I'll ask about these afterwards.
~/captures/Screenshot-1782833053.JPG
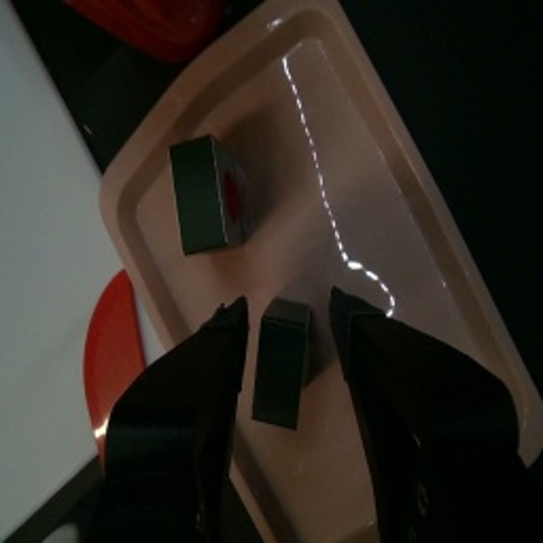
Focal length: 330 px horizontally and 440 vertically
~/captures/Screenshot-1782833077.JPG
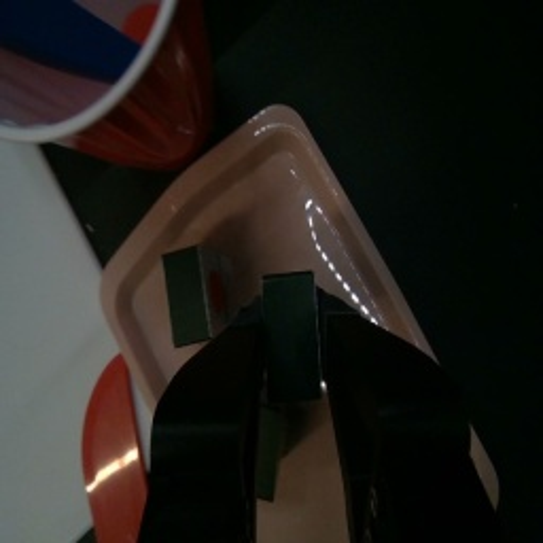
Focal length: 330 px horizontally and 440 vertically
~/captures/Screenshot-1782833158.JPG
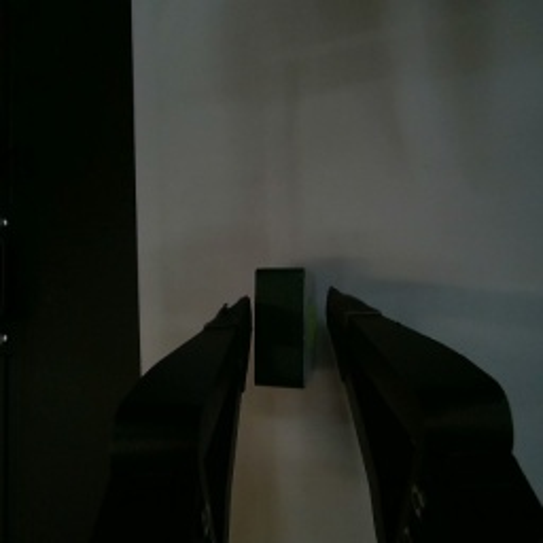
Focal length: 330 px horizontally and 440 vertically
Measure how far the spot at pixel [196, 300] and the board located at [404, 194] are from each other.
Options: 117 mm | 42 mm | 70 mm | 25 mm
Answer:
117 mm
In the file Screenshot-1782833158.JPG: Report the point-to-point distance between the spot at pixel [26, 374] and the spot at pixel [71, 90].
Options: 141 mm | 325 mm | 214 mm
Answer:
141 mm
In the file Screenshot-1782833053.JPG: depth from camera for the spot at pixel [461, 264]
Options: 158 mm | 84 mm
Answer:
158 mm
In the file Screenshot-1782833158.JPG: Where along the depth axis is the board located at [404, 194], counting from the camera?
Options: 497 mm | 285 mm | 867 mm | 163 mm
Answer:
163 mm
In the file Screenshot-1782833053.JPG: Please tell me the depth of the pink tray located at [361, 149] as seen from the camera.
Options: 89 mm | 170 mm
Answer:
170 mm
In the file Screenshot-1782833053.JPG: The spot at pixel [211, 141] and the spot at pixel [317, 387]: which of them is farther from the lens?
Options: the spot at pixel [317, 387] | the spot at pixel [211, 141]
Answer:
the spot at pixel [317, 387]
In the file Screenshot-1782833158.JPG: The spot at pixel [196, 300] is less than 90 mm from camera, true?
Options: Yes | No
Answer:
No
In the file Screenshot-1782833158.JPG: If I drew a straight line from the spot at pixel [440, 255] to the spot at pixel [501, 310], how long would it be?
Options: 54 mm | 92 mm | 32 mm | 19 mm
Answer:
32 mm
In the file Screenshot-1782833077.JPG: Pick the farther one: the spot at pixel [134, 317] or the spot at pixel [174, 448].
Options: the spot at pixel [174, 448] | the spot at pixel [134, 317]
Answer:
the spot at pixel [134, 317]
